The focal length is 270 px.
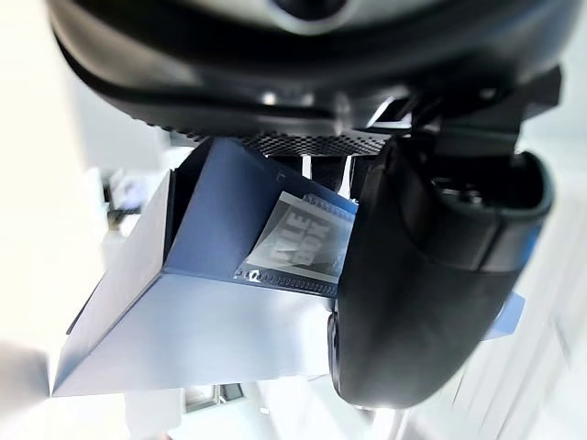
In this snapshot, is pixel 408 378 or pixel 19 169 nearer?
pixel 408 378

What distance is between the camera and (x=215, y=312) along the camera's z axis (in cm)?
8.5

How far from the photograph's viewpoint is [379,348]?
6.3 centimetres

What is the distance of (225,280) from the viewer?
7.2cm

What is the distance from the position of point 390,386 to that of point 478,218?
4.9 cm

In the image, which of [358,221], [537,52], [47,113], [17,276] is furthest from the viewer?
[47,113]

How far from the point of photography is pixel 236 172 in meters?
0.070

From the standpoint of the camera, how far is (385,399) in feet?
0.240

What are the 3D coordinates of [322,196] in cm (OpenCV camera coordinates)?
(0.5, -1.1, 8.5)

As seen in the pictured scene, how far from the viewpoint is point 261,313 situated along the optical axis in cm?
9.1

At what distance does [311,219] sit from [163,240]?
0.040 m

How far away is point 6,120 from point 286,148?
217 millimetres

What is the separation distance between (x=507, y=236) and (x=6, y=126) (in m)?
0.273

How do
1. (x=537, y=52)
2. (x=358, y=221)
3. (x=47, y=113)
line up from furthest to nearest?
(x=47, y=113) > (x=358, y=221) > (x=537, y=52)

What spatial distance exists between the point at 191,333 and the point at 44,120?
0.912 feet

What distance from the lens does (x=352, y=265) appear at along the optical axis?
0.218 ft

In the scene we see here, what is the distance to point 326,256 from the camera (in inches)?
3.52

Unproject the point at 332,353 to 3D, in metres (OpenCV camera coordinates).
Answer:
(0.008, 0.038, 0.086)

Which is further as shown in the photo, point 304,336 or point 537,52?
point 304,336

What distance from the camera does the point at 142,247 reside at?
3.18 inches

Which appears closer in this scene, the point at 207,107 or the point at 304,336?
the point at 207,107

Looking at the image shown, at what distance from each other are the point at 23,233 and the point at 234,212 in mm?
204

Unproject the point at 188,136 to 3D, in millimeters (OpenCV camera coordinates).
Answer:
(-31, -25, 72)
